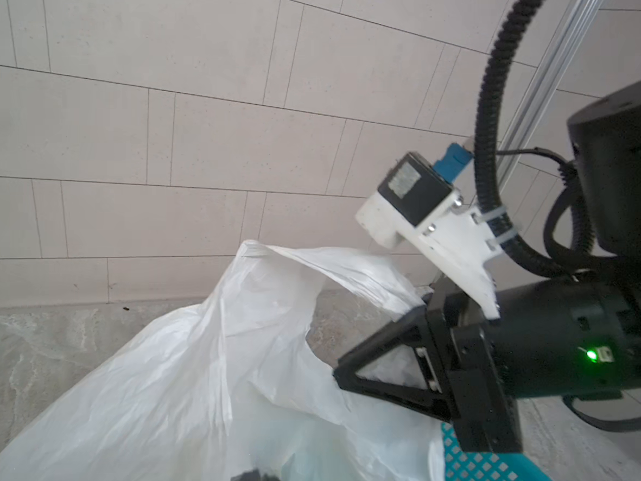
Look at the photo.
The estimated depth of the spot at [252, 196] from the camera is 65.3 cm.
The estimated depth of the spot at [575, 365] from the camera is 19.5 cm.
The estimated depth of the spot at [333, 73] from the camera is 62.5 cm.
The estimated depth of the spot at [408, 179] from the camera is 21.5 cm.
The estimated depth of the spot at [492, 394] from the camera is 19.5 cm.
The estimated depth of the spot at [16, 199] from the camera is 46.4 cm.
